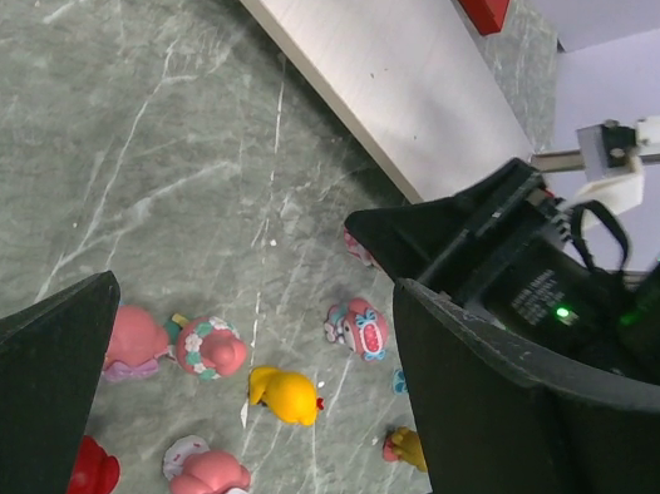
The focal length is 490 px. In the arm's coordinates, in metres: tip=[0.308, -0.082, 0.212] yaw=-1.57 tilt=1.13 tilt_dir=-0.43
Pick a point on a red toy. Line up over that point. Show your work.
Red toy: pixel (95, 472)
Going straight down, the gripper lands at: (47, 274)
Offset right in the picture ≈ 0.017 m
Offset up in the picture ≈ -0.108 m
Picture right, in the arm's axes = (cos(yaw), sin(yaw)) = (cos(-1.57), sin(-1.57)) = (0.001, -1.000)
Picture up, in the arm's axes = (-sin(yaw), cos(yaw)) = (1.000, 0.001)
Move = offset right × picture right + offset up × picture up = 0.017 × (0.001, -1.000) + (-0.108) × (1.000, 0.001) = (-0.108, -0.017) m
Goal = tip + move = (0.308, -0.082) + (-0.108, -0.017) = (0.200, -0.099) m
Distance to move = √((-0.108)² + (-0.017)²) = 0.109 m
Lined up before the move (within 0.02 m)? 0.109 ≥ 0.02, so no
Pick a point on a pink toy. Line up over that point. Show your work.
Pink toy: pixel (207, 478)
Going straight down, the gripper lands at: (47, 274)
Offset right in the picture ≈ 0.090 m
Offset up in the picture ≈ -0.130 m
Picture right, in the arm's axes = (cos(yaw), sin(yaw)) = (cos(-1.57), sin(-1.57)) = (0.001, -1.000)
Picture up, in the arm's axes = (-sin(yaw), cos(yaw)) = (1.000, 0.001)
Move = offset right × picture right + offset up × picture up = 0.090 × (0.001, -1.000) + (-0.130) × (1.000, 0.001) = (-0.130, -0.090) m
Goal = tip + move = (0.308, -0.082) + (-0.130, -0.090) = (0.178, -0.172) m
Distance to move = √((-0.130)² + (-0.090)²) = 0.158 m
Lined up before the move (within 0.02 m)? 0.158 ≥ 0.02, so no
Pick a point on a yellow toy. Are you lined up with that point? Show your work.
Yellow toy: pixel (286, 393)
Going straight down, the gripper lands at: (47, 274)
Offset right in the picture ≈ 0.161 m
Offset up in the picture ≈ -0.087 m
Picture right, in the arm's axes = (cos(yaw), sin(yaw)) = (cos(-1.57), sin(-1.57)) = (0.001, -1.000)
Picture up, in the arm's axes = (-sin(yaw), cos(yaw)) = (1.000, 0.001)
Move = offset right × picture right + offset up × picture up = 0.161 × (0.001, -1.000) + (-0.087) × (1.000, 0.001) = (-0.087, -0.161) m
Goal = tip + move = (0.308, -0.082) + (-0.087, -0.161) = (0.221, -0.243) m
Distance to move = √((-0.087)² + (-0.161)²) = 0.183 m
Lined up (within 0.02 m)? 0.183 ≥ 0.02, so no
